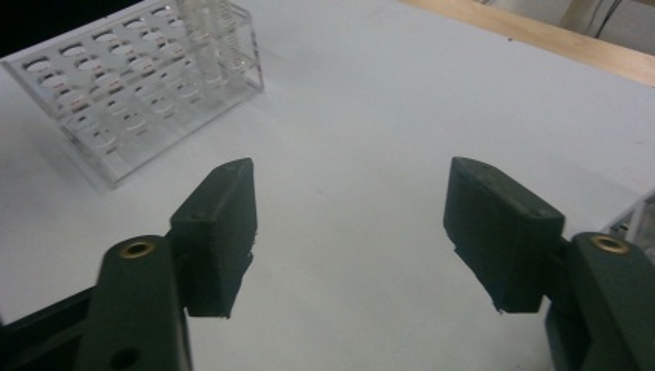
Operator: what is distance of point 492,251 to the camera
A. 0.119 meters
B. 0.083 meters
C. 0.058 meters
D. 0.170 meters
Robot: B
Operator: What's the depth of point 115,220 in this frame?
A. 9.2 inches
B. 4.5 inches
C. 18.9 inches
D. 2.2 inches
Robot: A
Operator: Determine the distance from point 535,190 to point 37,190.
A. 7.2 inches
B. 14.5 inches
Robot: B
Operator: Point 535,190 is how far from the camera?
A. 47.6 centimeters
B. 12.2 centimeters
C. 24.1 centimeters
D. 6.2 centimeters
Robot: C
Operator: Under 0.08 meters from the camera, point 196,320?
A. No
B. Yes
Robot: A
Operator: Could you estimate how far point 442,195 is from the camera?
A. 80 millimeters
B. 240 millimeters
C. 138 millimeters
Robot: B
